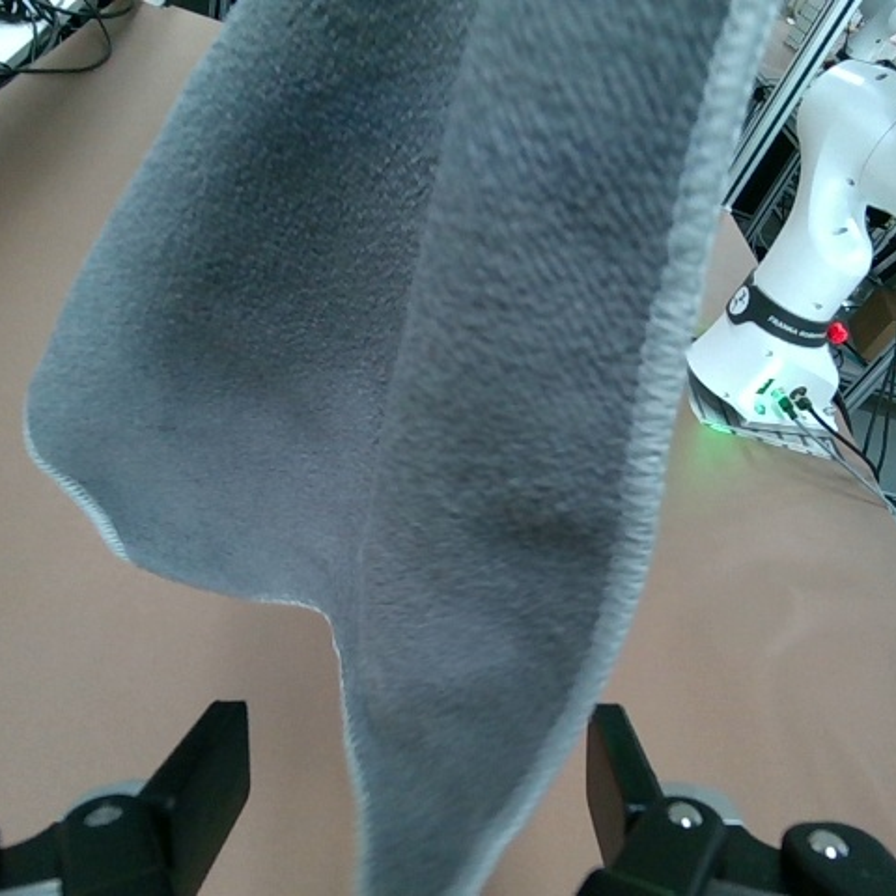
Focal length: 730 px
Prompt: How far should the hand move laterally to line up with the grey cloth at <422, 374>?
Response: To be in line with the grey cloth at <422, 374>, the fingertips should slide 4 mm to the right.

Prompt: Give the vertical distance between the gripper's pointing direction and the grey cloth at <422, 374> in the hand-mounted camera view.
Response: Seen from the wrist camera, the grey cloth at <422, 374> sits off the gripper axis vertically, at 79 mm up.

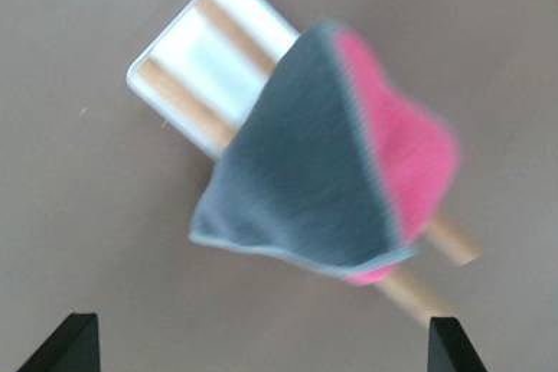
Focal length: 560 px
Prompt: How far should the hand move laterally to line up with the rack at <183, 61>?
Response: To be in line with the rack at <183, 61>, the fingertips should slide 74 mm to the left.

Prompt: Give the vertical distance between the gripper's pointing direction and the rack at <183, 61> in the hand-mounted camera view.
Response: Seen from the wrist camera, the rack at <183, 61> sits off the gripper axis vertically, at 80 mm up.

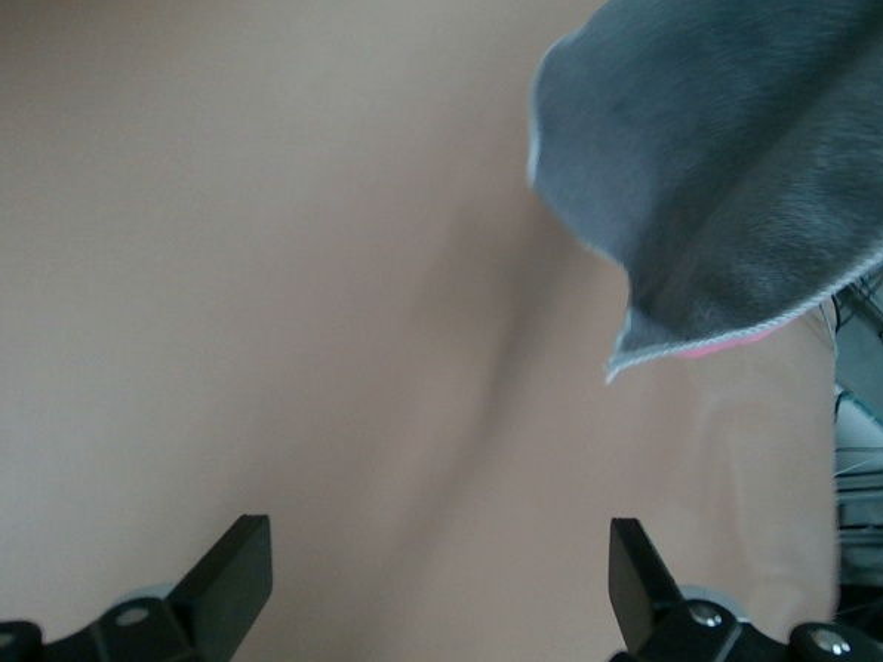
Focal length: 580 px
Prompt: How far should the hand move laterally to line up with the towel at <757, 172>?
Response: To be in line with the towel at <757, 172>, the fingertips should slide 152 mm to the right.

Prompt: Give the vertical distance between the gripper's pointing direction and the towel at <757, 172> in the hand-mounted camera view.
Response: Seen from the wrist camera, the towel at <757, 172> sits off the gripper axis vertically, at 122 mm up.

